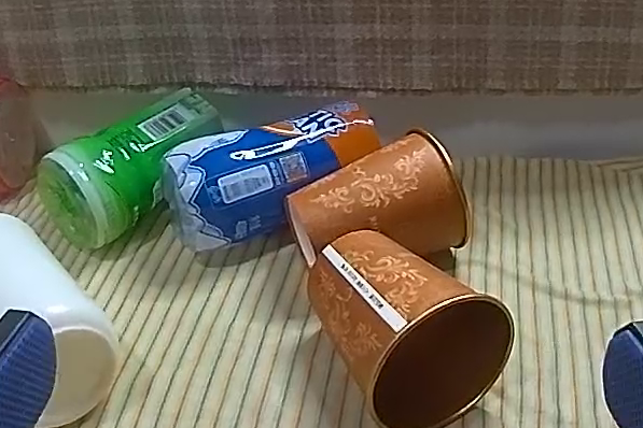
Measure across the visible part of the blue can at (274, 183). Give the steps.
Real size ~ 6.0 cm
Edges: (261, 127), (285, 224)
Apparent size = sqrt((285 - 261)**2 + (224 - 127)**2) = 100 px
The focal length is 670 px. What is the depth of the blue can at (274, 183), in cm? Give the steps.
Distance = focal length * real size / apparent size = 670 * 6.0 / 100 = 40.2 cm
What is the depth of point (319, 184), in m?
0.364
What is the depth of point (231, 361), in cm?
32.5
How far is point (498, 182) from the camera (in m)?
0.453
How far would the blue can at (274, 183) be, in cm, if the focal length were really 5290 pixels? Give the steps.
Distance = focal length * real size / apparent size = 5290 * 6.0 / 100 = 317.4 cm
